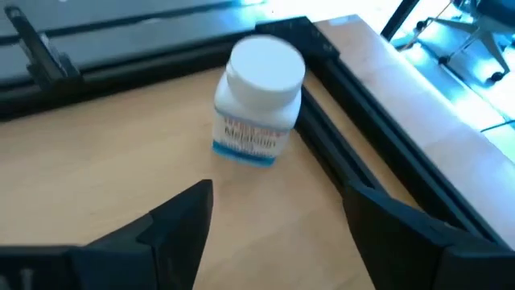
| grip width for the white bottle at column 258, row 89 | 4.7 cm |
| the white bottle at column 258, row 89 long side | 8.3 cm |
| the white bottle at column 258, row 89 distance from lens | 12.6 cm |
